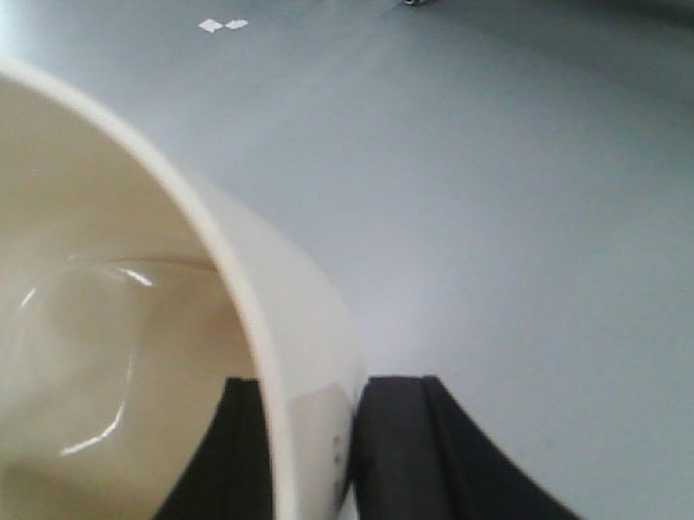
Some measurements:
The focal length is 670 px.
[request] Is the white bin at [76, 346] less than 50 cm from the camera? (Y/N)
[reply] Y
